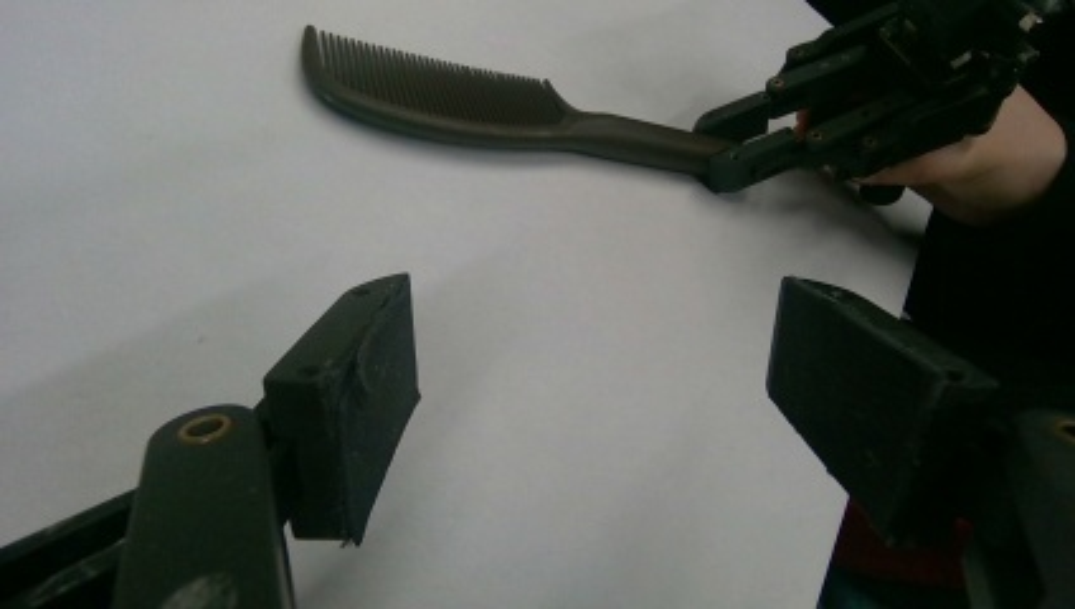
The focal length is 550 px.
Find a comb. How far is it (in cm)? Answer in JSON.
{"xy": [427, 97], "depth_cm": 21.0}
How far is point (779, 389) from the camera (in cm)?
10.6
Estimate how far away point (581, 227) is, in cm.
22.2
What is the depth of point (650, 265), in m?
0.230
